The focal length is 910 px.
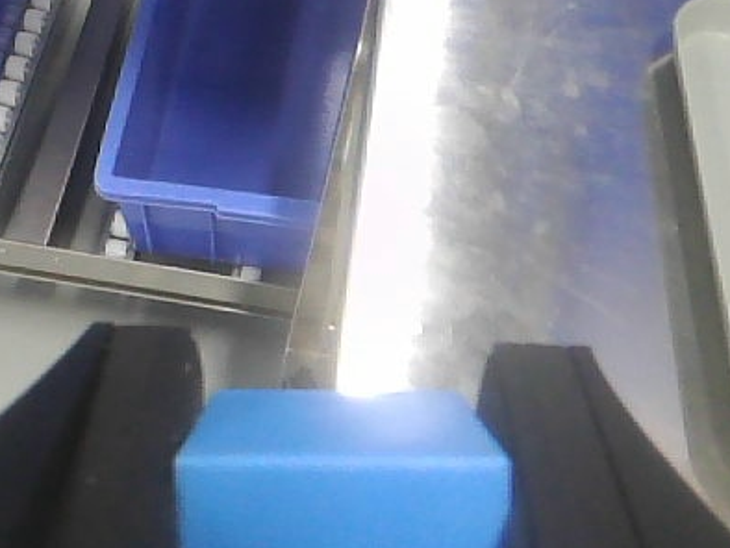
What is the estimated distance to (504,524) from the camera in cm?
9.0

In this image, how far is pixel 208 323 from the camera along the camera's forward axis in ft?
3.496

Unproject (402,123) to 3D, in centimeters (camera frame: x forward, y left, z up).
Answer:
(37.6, -1.6, 6.2)

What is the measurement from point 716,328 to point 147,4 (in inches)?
27.19

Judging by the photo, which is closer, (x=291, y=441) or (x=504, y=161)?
(x=291, y=441)

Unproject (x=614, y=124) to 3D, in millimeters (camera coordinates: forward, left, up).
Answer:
(394, -106, 64)

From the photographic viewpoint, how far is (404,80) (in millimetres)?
389

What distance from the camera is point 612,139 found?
390mm

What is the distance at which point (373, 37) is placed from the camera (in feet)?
1.342

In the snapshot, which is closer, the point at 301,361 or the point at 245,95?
the point at 301,361

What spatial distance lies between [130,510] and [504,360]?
0.047 m

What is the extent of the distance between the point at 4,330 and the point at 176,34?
39.3 centimetres

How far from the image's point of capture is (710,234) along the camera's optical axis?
345mm

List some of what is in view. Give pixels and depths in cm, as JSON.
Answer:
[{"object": "blue block", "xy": [338, 541], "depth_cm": 8.8}]

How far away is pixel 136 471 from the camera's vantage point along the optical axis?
86 mm

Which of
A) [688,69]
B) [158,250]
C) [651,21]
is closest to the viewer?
[688,69]

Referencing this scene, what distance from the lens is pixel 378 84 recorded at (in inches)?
15.17

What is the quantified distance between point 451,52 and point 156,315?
29.79 inches
